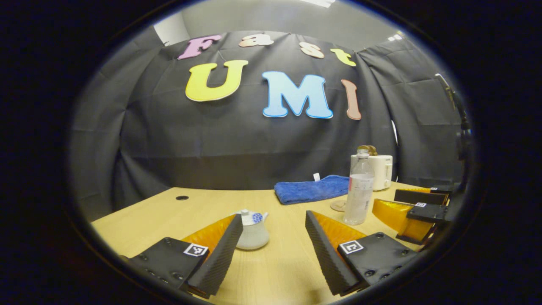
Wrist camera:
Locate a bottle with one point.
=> column 359, row 187
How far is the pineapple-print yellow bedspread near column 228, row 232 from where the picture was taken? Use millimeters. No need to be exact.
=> Not in this picture
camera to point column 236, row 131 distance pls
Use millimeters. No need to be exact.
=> About 621 mm
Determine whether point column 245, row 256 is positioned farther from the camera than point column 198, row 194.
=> No
